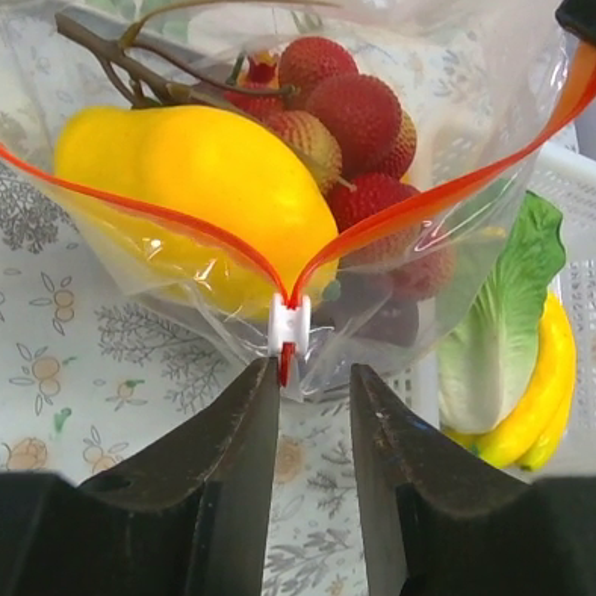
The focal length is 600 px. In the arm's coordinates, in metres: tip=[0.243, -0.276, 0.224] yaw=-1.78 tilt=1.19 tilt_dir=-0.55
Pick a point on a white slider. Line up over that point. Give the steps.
White slider: pixel (288, 322)
Going straight down, the gripper lands at: (293, 378)
Error right in the image: about -0.005 m
Error up in the image: about 0.013 m
Image right, in the arm's axes = (cos(yaw), sin(yaw)) = (cos(-1.78), sin(-1.78)) = (-0.208, -0.978)
Image up, in the arm's axes = (-sin(yaw), cos(yaw)) = (0.978, -0.208)
Move = error right * image right + error up * image up = -0.005 * (-0.208, -0.978) + 0.013 * (0.978, -0.208) = (0.014, 0.002) m
Target = tip + move = (0.243, -0.276) + (0.014, 0.002) = (0.257, -0.274) m
Distance to move = sqrt(0.014^2 + 0.002^2) = 0.014 m
Lined up to begin with (within 0.02 m)? 0.014 < 0.02, so yes
